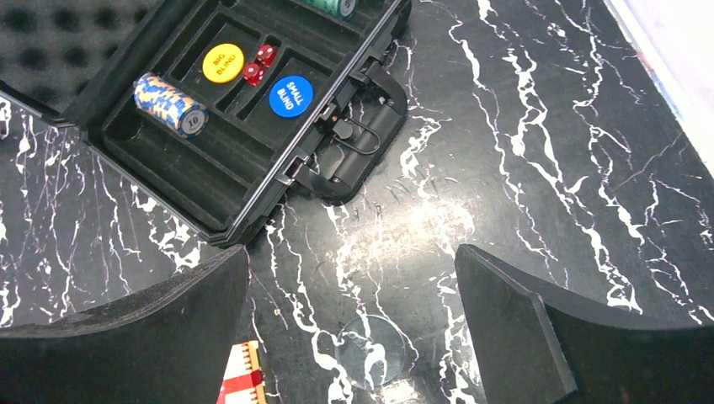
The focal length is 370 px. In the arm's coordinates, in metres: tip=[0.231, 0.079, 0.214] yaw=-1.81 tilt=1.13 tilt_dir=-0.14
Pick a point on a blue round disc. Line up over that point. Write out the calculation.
Blue round disc: at (290, 93)
Where the gripper would land: (393, 277)
Offset right in the image ≈ -0.103 m
Offset up in the image ≈ 0.193 m
Image right, in the arm's axes = (cos(yaw), sin(yaw)) = (cos(-1.81), sin(-1.81)) = (-0.237, -0.972)
Image up, in the arm's axes = (-sin(yaw), cos(yaw)) = (0.972, -0.237)
Move = offset right * image right + offset up * image up = -0.103 * (-0.237, -0.972) + 0.193 * (0.972, -0.237) = (0.212, 0.054) m
Goal = tip + move = (0.231, 0.079) + (0.212, 0.054) = (0.443, 0.133) m
Distance to move = sqrt(0.212^2 + 0.054^2) = 0.219 m
Already lined up (within 0.02 m)? 0.219 >= 0.02, so no
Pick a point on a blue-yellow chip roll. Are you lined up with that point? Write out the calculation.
Blue-yellow chip roll: at (162, 100)
Where the gripper would land: (393, 277)
Offset right in the image ≈ -0.226 m
Offset up in the image ≈ 0.177 m
Image right, in the arm's axes = (cos(yaw), sin(yaw)) = (cos(-1.81), sin(-1.81)) = (-0.237, -0.972)
Image up, in the arm's axes = (-sin(yaw), cos(yaw)) = (0.972, -0.237)
Move = offset right * image right + offset up * image up = -0.226 * (-0.237, -0.972) + 0.177 * (0.972, -0.237) = (0.226, 0.178) m
Goal = tip + move = (0.231, 0.079) + (0.226, 0.178) = (0.457, 0.257) m
Distance to move = sqrt(0.226^2 + 0.178^2) = 0.288 m
Lined up (within 0.02 m)? 0.288 >= 0.02, so no
